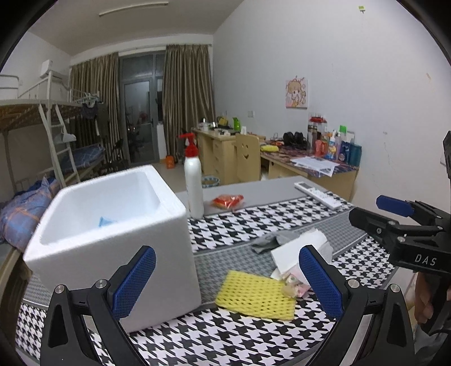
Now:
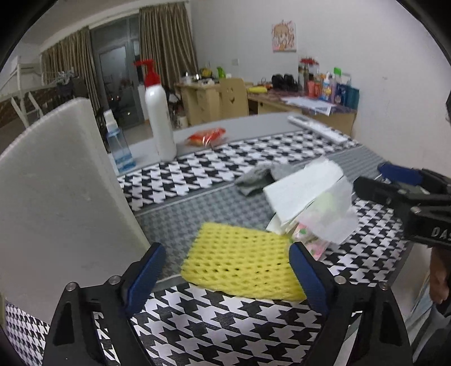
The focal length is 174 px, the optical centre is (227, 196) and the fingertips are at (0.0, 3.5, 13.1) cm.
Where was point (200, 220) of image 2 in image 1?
[225, 268]
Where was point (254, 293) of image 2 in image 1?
[260, 314]
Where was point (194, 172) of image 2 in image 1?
[219, 231]
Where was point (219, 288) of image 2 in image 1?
[239, 310]
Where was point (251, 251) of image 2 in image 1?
[260, 289]
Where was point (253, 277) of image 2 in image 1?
[260, 305]
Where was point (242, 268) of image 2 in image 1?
[253, 299]
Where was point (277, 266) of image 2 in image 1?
[276, 299]
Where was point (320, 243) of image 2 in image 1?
[304, 286]
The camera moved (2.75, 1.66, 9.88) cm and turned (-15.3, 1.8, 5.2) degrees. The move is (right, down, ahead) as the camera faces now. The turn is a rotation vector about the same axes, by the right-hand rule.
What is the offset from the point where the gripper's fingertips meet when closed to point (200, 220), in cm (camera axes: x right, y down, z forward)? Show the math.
In image 1: (225, 268)
Lens distortion: small
With the camera's turn undone = (225, 268) rotated by (15.3, -1.8, -5.2) degrees = (224, 218)
Disparity in x = 224 - 200 = 24 px
Pixels from centre = 224 - 227 = -3 px
Depth = (focal length * move right - pixels from centre * move ahead) / disparity = (174 * 2.75 - (-3) * 9.88) / 24 = (478.5 - (-29.64)) / 24 = 508.14 / 24 = 21.2 cm
Right of the camera = (x - centre x) * depth / focal length = (200 - 227) * 21.2 / 174 = -3.3 cm
Down from the camera = (y - centre y) * depth / focal length = (220 - 196) * 21.2 / 174 = 2.9 cm
From the fingertips = (right, down, depth) - fingertips = (-3.3, 2.9, 21.2) - (0.0, 3.5, 13.1) = (-3.3, -0.6, 8.1) cm
Is that point where the fingertips would close? no
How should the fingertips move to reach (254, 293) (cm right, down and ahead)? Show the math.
In image 1: (260, 314)
Lens distortion: too large to triangulate
Depth by eye: about 12.6 cm
Right of the camera: about 2.3 cm
Down from the camera: about 8.0 cm
From the fingertips = (right, down, depth) - fingertips = (2.3, 8.0, 12.6) - (0.0, 3.5, 13.1) = (2.3, 4.5, -0.5) cm
Is that point where the fingertips would close? no
